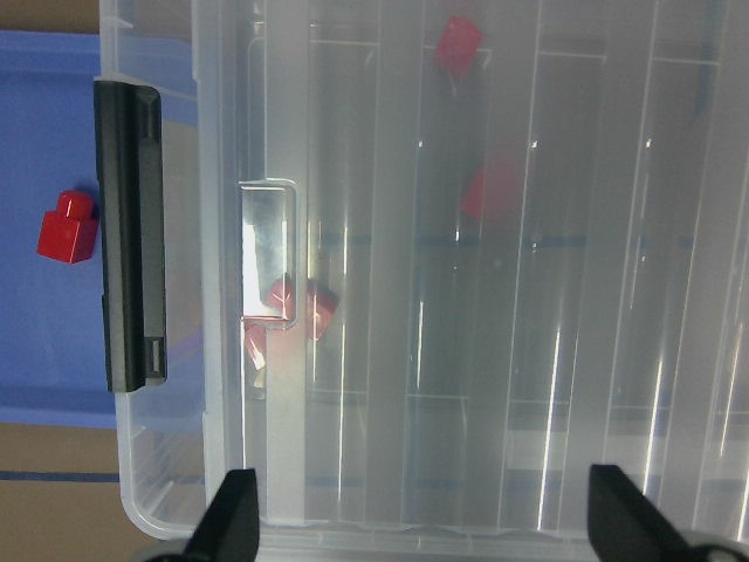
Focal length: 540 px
fingertip approach distance the red block at <68, 227>:
305mm
Camera frame vertical offset sign from the tool axis for the red block at <68, 227>:
Up
required lateral move for the red block at <68, 227>:
Left
